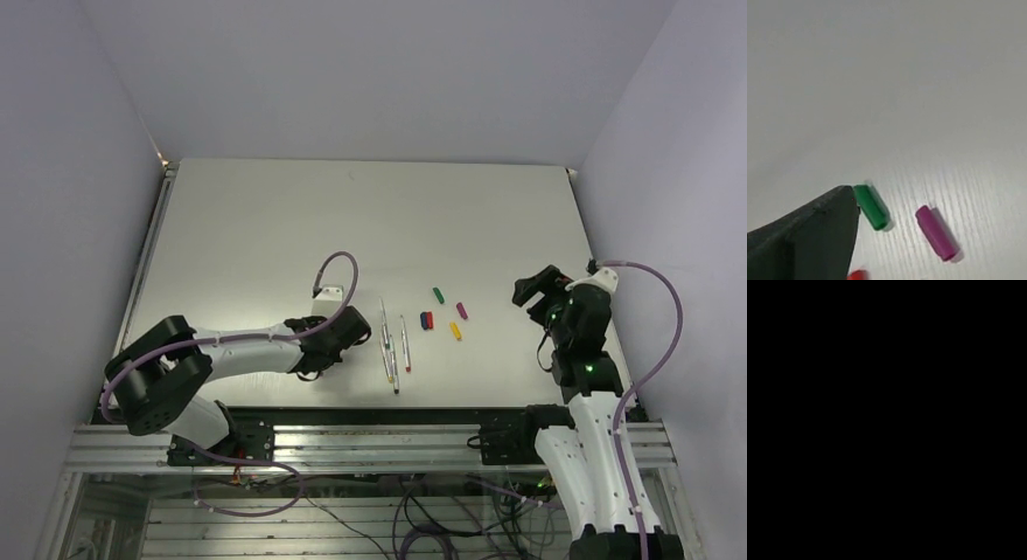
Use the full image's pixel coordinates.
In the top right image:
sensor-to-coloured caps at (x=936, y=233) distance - 32.8 cm
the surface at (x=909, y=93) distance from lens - 38.2 cm
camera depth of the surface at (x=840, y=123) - 42.0 cm
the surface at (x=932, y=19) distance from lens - 38.6 cm
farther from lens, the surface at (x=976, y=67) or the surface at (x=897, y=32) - the surface at (x=897, y=32)
